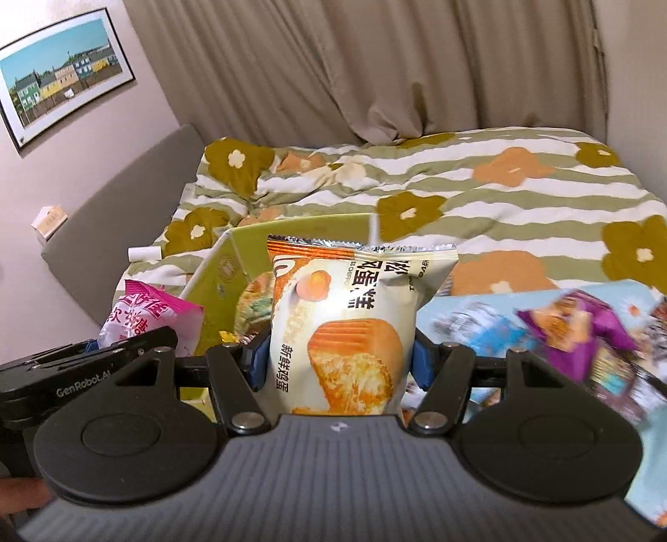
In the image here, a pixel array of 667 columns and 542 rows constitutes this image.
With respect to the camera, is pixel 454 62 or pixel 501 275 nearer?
pixel 501 275

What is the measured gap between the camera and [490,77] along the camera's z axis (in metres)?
1.068

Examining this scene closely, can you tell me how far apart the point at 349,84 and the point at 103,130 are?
1169 millimetres

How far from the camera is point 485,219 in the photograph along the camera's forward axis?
755 millimetres

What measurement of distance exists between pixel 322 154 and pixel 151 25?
1.255 m

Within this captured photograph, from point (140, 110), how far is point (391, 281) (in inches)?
68.97

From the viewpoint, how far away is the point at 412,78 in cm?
109.4

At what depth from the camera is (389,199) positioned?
978mm

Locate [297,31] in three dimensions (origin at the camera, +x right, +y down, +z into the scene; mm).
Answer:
(-177, -982, 1072)

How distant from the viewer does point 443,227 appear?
2.543 feet

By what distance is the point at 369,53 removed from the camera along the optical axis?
108.3 cm

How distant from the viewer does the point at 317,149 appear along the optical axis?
56.41 inches

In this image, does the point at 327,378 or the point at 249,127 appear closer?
the point at 327,378

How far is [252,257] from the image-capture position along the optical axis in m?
0.503

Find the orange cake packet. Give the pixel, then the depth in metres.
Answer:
(346, 317), 0.110 metres

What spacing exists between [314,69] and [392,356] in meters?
1.413

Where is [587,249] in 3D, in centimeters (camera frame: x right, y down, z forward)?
(60.3, -2.4, 57.4)

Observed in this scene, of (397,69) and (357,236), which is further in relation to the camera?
(397,69)
